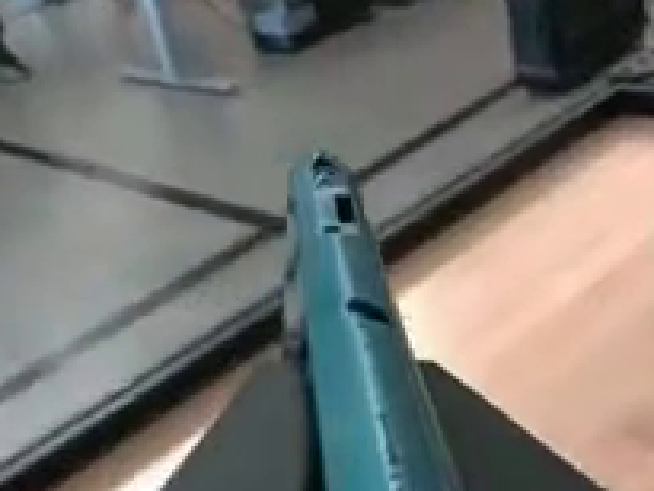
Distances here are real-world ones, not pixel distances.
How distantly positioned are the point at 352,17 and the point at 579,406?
413.6 centimetres

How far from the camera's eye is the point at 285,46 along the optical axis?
4.407m

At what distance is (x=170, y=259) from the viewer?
285.2cm

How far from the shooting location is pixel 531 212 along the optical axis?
705 millimetres

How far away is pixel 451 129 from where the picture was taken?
10.870 ft

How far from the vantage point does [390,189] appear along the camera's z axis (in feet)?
9.822

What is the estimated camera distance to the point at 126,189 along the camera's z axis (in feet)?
11.119

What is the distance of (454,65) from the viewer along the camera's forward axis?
3829 mm

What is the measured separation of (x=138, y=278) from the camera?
278.8 centimetres

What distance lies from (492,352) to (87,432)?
22.1cm

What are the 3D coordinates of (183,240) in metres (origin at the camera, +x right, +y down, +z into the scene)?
(-0.418, -0.014, 2.947)

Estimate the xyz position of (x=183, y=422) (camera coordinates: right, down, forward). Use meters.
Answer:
(-0.079, 0.096, 0.556)

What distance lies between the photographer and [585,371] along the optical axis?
0.535 metres

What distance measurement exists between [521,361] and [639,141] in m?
0.288

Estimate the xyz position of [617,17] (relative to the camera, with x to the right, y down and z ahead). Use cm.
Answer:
(95.1, -75.6, 349.9)
